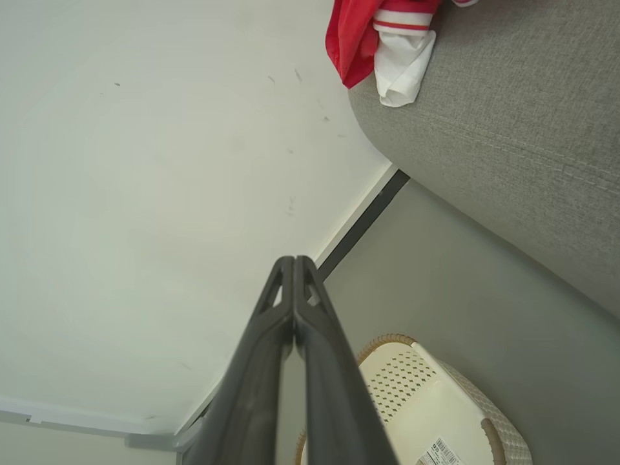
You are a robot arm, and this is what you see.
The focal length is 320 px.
Out of pixel (121,320) and pixel (38,39), which is closer in?
pixel (38,39)
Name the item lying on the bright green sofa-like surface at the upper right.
The surface is grey; red-and-white fabric lies on it.
What's the camera depth reading for the spot at (383,39)? I need it in cm. Digits only.
28.6
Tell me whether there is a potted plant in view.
No, there isn't.
What's the depth of pixel (538,110) in this frame? I need it in cm. Digits only.
19.0
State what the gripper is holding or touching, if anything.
Nothing; its jaws are empty.
Please verify whether the lens is less than 30 centimetres from pixel (15,303).
No.
